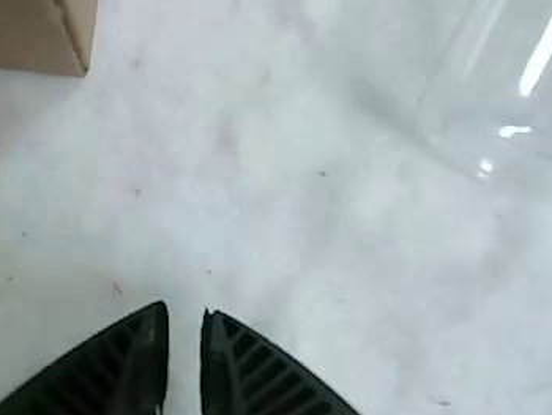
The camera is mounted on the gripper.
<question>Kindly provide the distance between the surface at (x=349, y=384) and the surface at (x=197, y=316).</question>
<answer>0.034 m</answer>
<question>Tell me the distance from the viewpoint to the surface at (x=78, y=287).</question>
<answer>0.142 m</answer>
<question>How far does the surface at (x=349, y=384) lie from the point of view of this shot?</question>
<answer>0.147 m</answer>
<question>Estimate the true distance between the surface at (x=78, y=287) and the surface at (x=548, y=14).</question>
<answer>0.115 m</answer>
